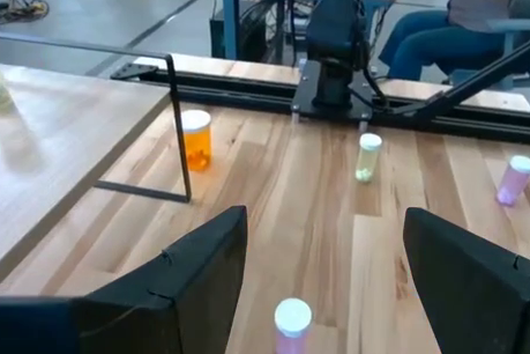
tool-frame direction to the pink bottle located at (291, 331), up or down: down
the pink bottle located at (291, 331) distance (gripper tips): 0.182 metres
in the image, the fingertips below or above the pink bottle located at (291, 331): above
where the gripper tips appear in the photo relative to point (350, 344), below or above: above
